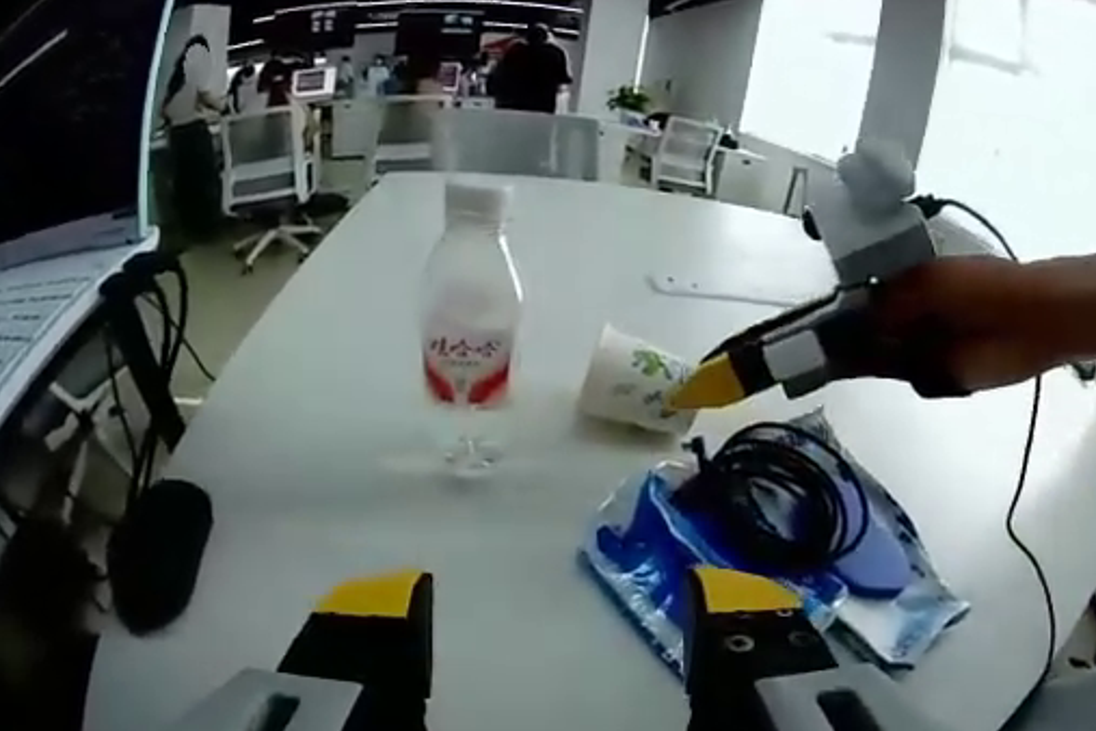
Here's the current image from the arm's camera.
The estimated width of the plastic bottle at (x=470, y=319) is 4.7 cm.
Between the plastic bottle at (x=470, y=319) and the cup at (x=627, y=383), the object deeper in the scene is the cup.
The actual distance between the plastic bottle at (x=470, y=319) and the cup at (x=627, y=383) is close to 13.0 cm.
